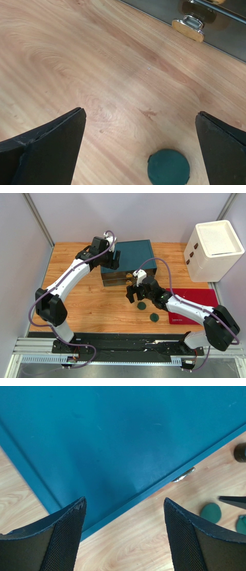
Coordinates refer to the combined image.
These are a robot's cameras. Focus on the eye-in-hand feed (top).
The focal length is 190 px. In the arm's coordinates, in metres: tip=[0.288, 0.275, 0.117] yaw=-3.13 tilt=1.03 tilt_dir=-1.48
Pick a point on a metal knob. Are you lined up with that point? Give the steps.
Metal knob: at (187, 27)
Going straight down, the gripper lands at: (150, 118)
Offset right in the image: about 0.044 m
Offset up in the image: about 0.092 m
Image right, in the arm's axes = (cos(yaw), sin(yaw)) = (cos(-3.13), sin(-3.13)) = (-1.000, -0.012)
Image up, in the arm's axes = (-sin(yaw), cos(yaw)) = (0.012, -1.000)
Move = offset right * image right + offset up * image up = 0.044 * (-1.000, -0.012) + 0.092 * (0.012, -1.000) = (-0.043, -0.093) m
New position = tip + move = (0.288, 0.275) + (-0.043, -0.093) = (0.245, 0.182) m
Distance to move = sqrt((-0.043)^2 + (-0.093)^2) = 0.102 m
Lined up (within 0.02 m)? 0.102 >= 0.02, so no
